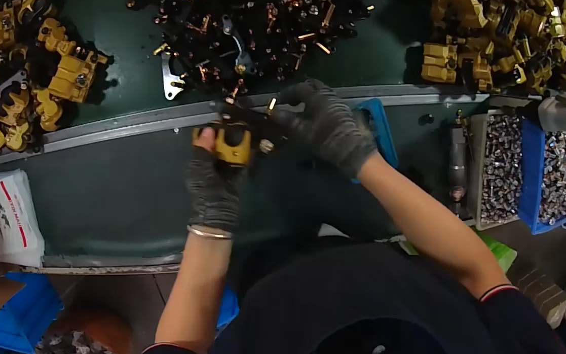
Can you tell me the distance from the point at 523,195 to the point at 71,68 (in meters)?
0.893

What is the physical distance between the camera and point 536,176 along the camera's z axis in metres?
0.444

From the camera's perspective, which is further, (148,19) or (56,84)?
(148,19)

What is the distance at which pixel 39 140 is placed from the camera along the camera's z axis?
1.553ft

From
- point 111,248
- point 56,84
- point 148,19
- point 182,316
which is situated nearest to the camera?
point 182,316

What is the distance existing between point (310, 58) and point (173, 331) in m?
0.468

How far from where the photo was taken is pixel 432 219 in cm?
33.2

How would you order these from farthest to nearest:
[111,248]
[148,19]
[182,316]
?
[111,248]
[148,19]
[182,316]

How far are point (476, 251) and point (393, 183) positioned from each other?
0.133 metres

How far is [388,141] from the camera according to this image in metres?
0.523

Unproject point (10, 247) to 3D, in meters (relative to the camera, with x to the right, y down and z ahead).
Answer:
(-0.653, 0.169, 0.514)

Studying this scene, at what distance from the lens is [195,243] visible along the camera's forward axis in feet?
1.197

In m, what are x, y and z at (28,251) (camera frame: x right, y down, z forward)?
(-0.589, 0.174, 0.526)

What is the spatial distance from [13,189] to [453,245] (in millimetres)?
812

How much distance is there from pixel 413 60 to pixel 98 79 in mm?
589

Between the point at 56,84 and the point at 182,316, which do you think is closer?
the point at 182,316

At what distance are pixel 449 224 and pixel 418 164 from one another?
0.262m

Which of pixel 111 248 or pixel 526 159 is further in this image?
pixel 111 248

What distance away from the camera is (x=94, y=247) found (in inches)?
22.14

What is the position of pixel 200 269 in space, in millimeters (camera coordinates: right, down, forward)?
(-101, 113, 359)

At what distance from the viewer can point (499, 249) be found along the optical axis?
2.475 ft

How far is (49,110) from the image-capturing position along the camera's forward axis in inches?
16.91

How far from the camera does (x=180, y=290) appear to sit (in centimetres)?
35.8
